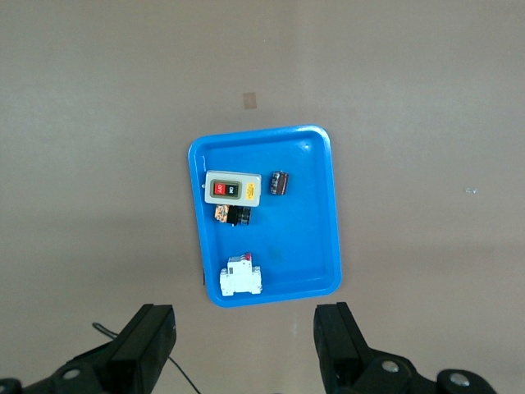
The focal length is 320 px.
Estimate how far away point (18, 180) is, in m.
0.60
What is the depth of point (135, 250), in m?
0.63
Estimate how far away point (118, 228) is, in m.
0.62
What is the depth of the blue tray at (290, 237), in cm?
61.4
